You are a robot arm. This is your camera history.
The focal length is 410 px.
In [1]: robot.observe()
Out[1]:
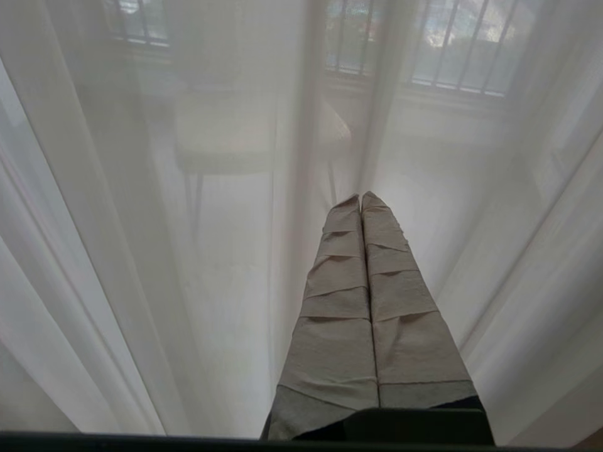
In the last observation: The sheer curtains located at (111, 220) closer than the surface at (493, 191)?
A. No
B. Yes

A. No

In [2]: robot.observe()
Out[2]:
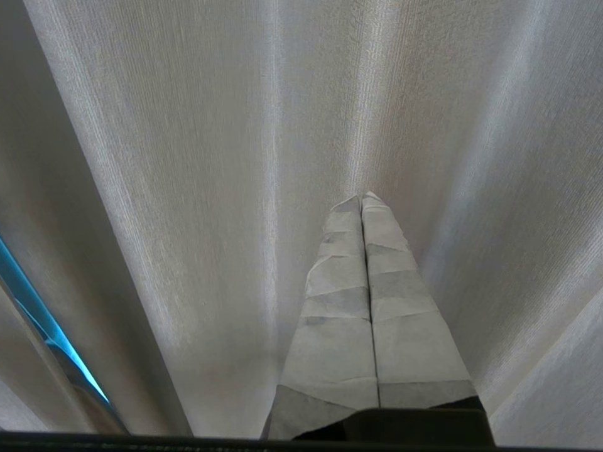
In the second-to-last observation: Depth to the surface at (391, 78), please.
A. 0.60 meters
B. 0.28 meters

B. 0.28 meters

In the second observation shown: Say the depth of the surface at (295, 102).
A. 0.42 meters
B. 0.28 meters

A. 0.42 meters

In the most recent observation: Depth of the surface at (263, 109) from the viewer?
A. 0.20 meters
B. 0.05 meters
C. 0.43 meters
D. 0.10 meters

C. 0.43 meters

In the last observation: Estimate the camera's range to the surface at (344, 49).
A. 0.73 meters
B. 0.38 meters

B. 0.38 meters

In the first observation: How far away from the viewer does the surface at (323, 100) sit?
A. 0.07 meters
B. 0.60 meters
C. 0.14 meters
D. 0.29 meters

D. 0.29 meters

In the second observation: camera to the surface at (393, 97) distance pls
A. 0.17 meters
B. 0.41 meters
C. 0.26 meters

B. 0.41 meters

